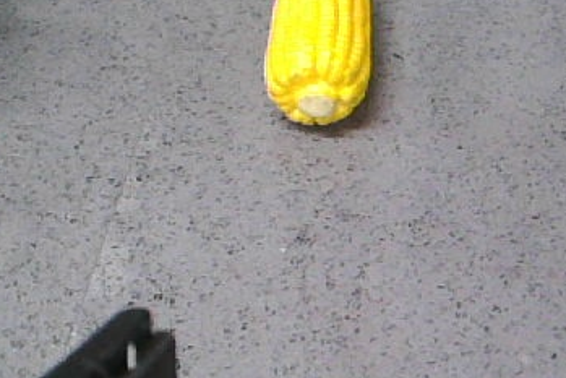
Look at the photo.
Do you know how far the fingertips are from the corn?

approx. 26.6 cm

